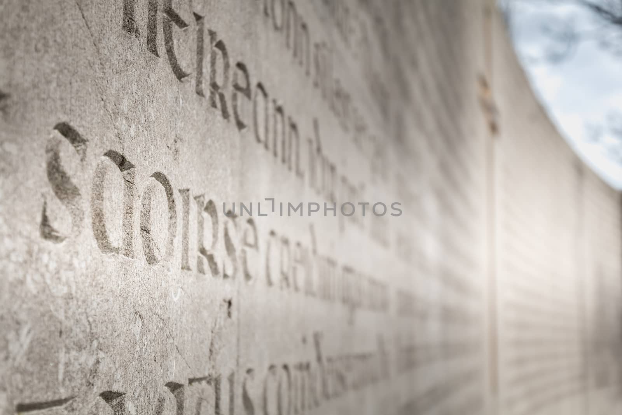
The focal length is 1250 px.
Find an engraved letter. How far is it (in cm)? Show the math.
Location: (63, 182)
Edge pixels: (59, 242), (65, 122)
Size in the image = √((65 - 59)² + (242 - 122)²) = 120 px
Physical size ≈ 8.5 cm
Depth = focal length · physical size / size in the image = 1250 · 8.5 / 120 = 88.5 cm
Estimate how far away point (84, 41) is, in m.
0.928
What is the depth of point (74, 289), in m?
0.908
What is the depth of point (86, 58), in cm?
92.9
